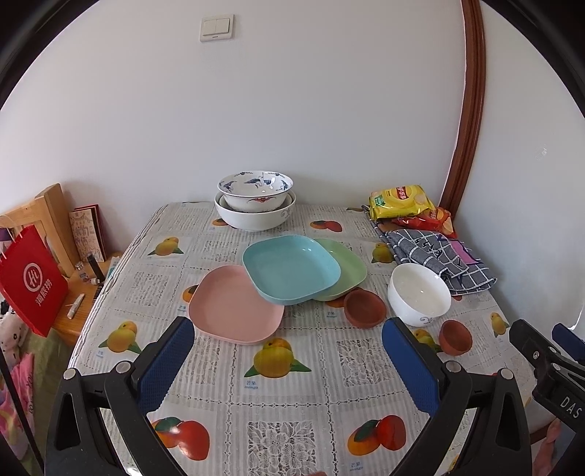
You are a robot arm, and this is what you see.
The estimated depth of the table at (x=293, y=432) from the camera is 0.204 m.
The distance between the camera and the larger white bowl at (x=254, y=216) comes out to 0.457 m.
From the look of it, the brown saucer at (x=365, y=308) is 0.344 m from the camera.
